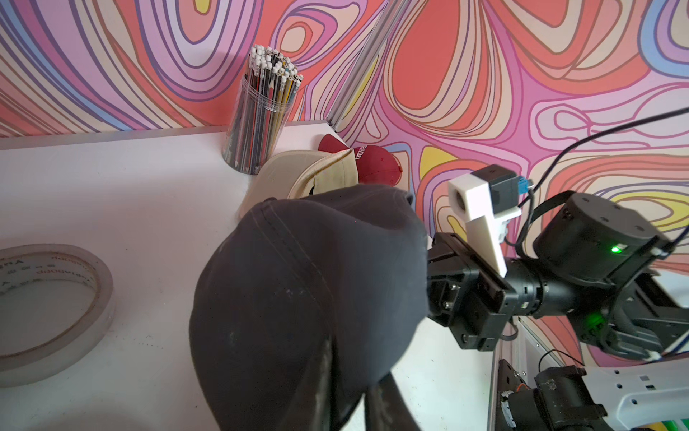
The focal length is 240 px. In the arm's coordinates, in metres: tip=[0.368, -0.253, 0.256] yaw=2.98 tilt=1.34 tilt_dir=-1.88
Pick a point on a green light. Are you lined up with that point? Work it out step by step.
Green light: pixel (615, 249)
Where the gripper would land, going straight down: below the picture
Offset right in the picture ≈ 0.218 m
Offset up in the picture ≈ 0.090 m
Picture right, in the arm's axes = (cos(yaw), sin(yaw)) = (cos(2.98), sin(2.98)) = (-0.987, 0.161)
Picture up, in the arm's axes = (-sin(yaw), cos(yaw)) = (-0.161, -0.987)
Move = offset right × picture right + offset up × picture up = 0.218 × (-0.987, 0.161) + 0.090 × (-0.161, -0.987) = (-0.230, -0.054) m
New position = tip + move = (0.368, -0.253) + (-0.230, -0.054) = (0.138, -0.307) m
Distance to move = √((-0.230)² + (-0.054)²) = 0.236 m
Lined up (within 0.02 m)? 0.236 ≥ 0.02, so no
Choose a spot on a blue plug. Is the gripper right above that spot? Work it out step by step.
Blue plug: pixel (524, 186)
Where the gripper would land, going straight down: below the picture
Offset right in the picture ≈ 0.138 m
Offset up in the picture ≈ 0.127 m
Picture right, in the arm's axes = (cos(yaw), sin(yaw)) = (cos(2.98), sin(2.98)) = (-0.987, 0.161)
Picture up, in the arm's axes = (-sin(yaw), cos(yaw)) = (-0.161, -0.987)
Move = offset right × picture right + offset up × picture up = 0.138 × (-0.987, 0.161) + 0.127 × (-0.161, -0.987) = (-0.157, -0.103) m
New position = tip + move = (0.368, -0.253) + (-0.157, -0.103) = (0.211, -0.356) m
Distance to move = √((-0.157)² + (-0.103)²) = 0.188 m
Lined up (within 0.02 m)? 0.188 ≥ 0.02, so no
